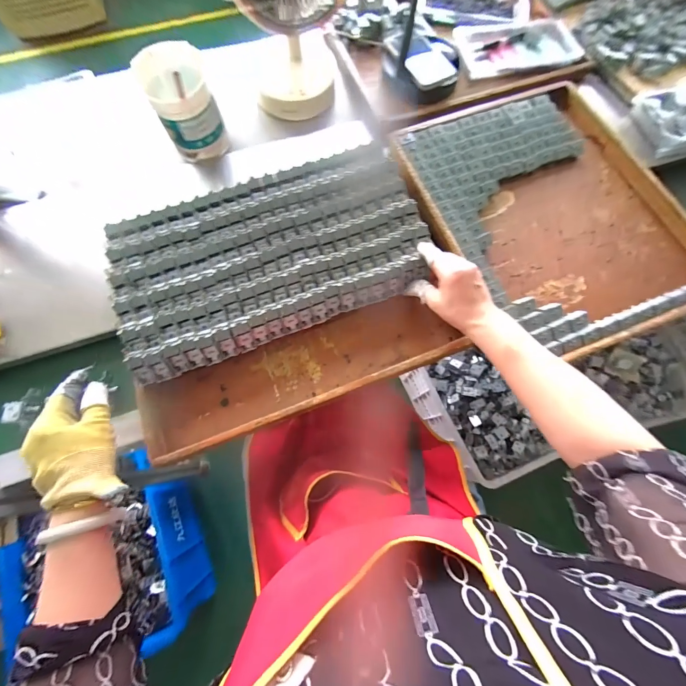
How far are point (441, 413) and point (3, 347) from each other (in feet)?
3.208

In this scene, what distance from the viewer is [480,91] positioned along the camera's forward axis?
686 mm

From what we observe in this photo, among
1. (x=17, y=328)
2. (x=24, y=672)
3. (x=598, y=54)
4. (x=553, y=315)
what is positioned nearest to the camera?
(x=24, y=672)

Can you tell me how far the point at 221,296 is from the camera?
1.501 feet

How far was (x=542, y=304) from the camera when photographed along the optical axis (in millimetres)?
504

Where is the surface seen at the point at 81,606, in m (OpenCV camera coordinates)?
(-0.248, 0.249, 0.298)

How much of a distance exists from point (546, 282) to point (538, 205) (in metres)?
0.158

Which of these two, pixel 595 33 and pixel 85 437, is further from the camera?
pixel 595 33

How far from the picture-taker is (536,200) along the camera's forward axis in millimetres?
578

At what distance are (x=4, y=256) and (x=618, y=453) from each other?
0.970 meters

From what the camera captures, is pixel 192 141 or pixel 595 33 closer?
pixel 192 141

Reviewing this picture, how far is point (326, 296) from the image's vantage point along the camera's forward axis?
1.517ft

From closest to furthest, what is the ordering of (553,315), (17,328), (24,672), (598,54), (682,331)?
(24,672)
(553,315)
(17,328)
(598,54)
(682,331)

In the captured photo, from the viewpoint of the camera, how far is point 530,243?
0.550 metres

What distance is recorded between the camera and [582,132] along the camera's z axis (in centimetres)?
63.6

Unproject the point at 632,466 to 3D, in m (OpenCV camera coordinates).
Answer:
(0.259, 0.110, 0.282)

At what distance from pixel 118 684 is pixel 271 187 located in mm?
638

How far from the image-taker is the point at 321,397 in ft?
1.450

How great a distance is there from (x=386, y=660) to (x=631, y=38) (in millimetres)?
1149

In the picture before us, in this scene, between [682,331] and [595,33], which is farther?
[682,331]

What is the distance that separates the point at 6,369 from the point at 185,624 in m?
0.844

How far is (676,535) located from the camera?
8.14 inches

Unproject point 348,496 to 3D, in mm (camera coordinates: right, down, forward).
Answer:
(7, 202, 413)
